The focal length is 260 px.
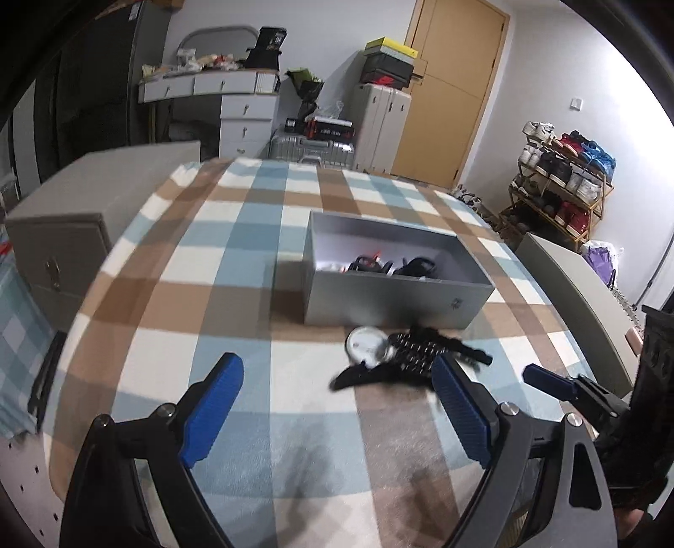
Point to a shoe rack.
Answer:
[560, 190]

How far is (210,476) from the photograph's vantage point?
0.118 metres

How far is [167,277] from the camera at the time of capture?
231 millimetres

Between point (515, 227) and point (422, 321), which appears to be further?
point (515, 227)

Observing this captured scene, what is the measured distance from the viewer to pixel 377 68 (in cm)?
119.8

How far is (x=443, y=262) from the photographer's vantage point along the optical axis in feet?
1.023

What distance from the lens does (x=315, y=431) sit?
161 millimetres

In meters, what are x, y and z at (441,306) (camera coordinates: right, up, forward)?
(0.098, -0.017, 0.231)

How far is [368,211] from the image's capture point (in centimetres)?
43.3

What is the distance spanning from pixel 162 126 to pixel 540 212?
8.735 ft

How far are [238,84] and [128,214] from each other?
1.382 metres

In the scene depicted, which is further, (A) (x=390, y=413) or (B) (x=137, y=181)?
(B) (x=137, y=181)

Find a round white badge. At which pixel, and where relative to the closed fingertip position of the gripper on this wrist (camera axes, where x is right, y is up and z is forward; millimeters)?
(365, 343), offset (25, -14, 93)

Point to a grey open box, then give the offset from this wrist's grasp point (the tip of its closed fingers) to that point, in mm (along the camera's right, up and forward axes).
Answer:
[392, 301], offset (47, 23, 88)

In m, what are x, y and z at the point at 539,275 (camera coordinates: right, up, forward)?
(0.430, 0.028, 0.428)

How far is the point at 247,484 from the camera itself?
0.399 feet

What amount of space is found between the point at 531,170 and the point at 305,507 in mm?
1842

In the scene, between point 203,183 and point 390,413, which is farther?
point 203,183

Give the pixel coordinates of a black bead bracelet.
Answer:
[415,349]

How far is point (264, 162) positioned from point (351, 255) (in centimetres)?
39.3

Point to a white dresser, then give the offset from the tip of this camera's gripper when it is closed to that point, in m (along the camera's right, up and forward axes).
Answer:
(236, 110), offset (-0.612, 1.112, 1.083)

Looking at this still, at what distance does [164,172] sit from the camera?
0.355 metres

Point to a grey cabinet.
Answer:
(67,219)
